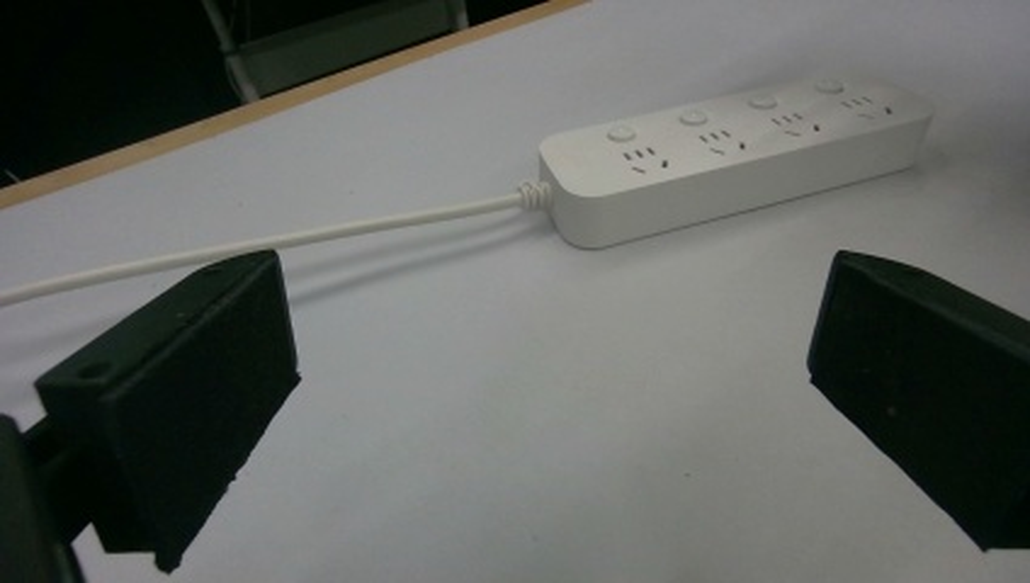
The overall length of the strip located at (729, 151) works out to 20.3 centimetres.
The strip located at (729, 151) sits 26.2 centimetres from the camera.
